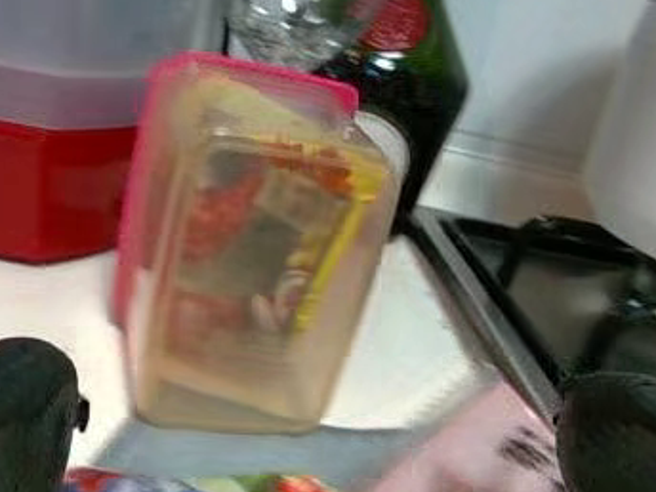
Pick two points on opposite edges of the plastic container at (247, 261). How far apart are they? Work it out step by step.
Physical size ≈ 10.5 cm
Opposite edges: (213, 427), (286, 72)
Size in the image = √((286 - 213)² + (427 - 72)²) = 362 px
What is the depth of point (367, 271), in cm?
20.1
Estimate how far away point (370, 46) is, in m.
0.35
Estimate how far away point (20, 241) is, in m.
0.28
